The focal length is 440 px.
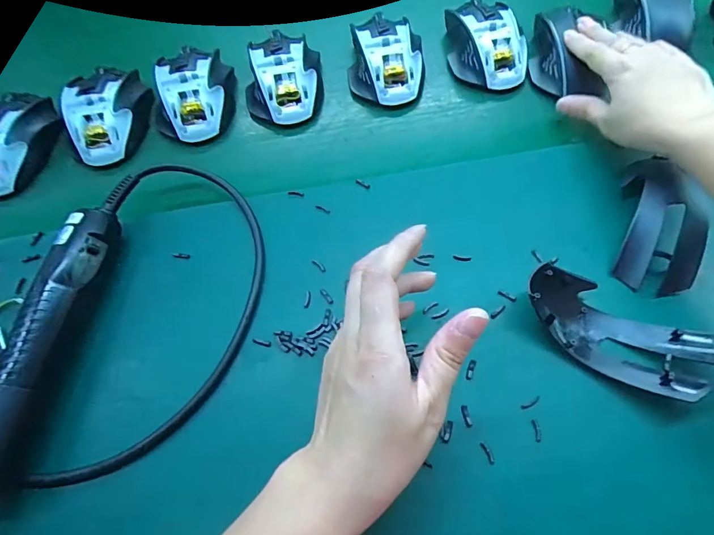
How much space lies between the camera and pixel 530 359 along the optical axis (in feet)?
0.992

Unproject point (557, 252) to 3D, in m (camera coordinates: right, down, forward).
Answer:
(0.155, -0.012, 0.340)

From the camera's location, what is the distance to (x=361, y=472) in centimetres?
19.4

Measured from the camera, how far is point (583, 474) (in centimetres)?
27.3

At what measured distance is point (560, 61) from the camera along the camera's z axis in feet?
1.330

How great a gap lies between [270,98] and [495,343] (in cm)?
29.6

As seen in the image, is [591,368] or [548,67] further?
[548,67]

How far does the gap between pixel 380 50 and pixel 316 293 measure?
0.802 ft

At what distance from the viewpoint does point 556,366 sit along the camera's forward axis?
29.8 centimetres

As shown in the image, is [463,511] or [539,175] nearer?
[463,511]

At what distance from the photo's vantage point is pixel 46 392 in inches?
11.71

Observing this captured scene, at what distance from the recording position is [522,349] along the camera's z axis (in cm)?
30.6

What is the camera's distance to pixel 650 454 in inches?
10.71

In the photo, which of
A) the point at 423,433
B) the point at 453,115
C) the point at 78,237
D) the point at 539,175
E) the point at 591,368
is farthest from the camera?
the point at 453,115

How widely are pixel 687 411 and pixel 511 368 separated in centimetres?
10.8

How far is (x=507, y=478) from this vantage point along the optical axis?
27.2cm

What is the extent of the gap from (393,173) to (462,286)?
118mm

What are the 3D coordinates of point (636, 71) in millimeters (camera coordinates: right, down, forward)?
(210, -147, 330)

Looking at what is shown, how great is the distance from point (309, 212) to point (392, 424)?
8.28 inches

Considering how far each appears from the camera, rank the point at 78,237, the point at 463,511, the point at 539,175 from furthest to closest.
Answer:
the point at 539,175 > the point at 78,237 > the point at 463,511

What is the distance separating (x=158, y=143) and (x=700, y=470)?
0.497 meters

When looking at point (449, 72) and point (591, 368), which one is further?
point (449, 72)

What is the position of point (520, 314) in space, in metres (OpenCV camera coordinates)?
(0.118, 0.034, 0.317)
